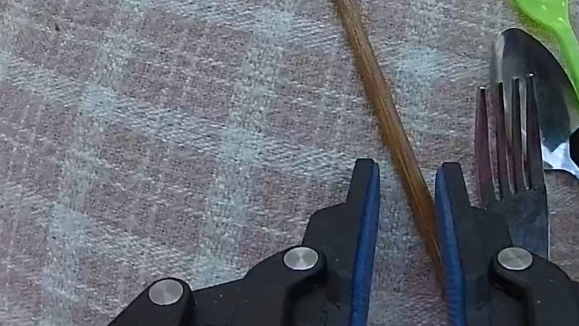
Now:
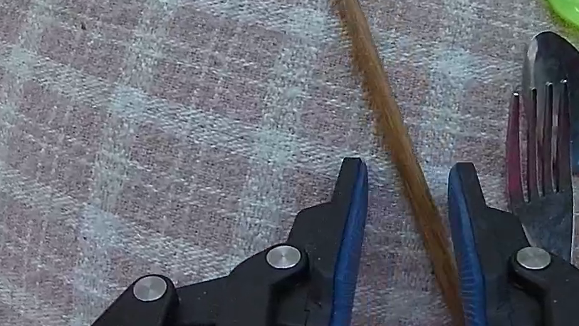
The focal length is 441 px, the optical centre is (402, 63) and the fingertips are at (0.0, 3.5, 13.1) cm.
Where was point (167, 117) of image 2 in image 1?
[136, 116]
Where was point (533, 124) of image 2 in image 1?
[502, 121]
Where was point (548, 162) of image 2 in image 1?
[518, 159]
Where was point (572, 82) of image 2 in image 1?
[541, 78]
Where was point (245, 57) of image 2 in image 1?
[213, 56]
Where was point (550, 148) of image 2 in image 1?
[520, 145]
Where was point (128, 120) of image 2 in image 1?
[98, 119]
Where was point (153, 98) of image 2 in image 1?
[122, 97]
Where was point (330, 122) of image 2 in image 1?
[296, 120]
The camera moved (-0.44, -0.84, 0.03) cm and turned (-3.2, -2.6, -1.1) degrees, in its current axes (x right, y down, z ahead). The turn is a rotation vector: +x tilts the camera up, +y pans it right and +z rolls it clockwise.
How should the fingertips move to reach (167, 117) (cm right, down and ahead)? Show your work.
Same point in image 1: (136, 116)
Lens distortion: noticeable, but triangulation still works here
With the camera's turn undone = (136, 116) rotated by (3.2, 2.6, 1.1) degrees = (163, 85)
Parallax in y = 85 - 117 = -32 px
Pixels from centre = 85 - 63 = 22 px
Depth = (focal length * move down - pixels from centre * move ahead) / parallax = (441 * (-0.84) - 22 * 0.03) / (-32) = (-370.44 - 0.66) / (-32) = -371.1 / (-32) = 11.6 cm
Right of the camera ~ -6.9 cm
Down from the camera ~ 1.6 cm
Offset = (right, down, depth) - fingertips = (-6.9, 1.6, 11.6) - (0.0, 3.5, 13.1) = (-6.9, -1.9, -1.5) cm
Is that point where the fingertips would close? no
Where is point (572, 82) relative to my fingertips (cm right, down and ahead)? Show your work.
Same point in image 1: (541, 78)
Lens distortion: small
With the camera's turn undone = (541, 78) rotated by (3.2, 2.6, 1.1) degrees = (563, 56)
Parallax in y = 56 - 82 = -26 px
Pixels from centre = 56 - 63 = -7 px
Depth = (focal length * move down - pixels from centre * move ahead) / parallax = (441 * (-0.84) - (-7) * 0.03) / (-26) = (-370.44 - (-0.21)) / (-26) = -370.23 / (-26) = 14.2 cm
Right of the camera ~ 5.8 cm
Down from the camera ~ 0.7 cm
Offset = (right, down, depth) - fingertips = (5.8, 0.7, 14.2) - (0.0, 3.5, 13.1) = (5.8, -2.8, 1.1) cm
Is that point where the fingertips would close? no
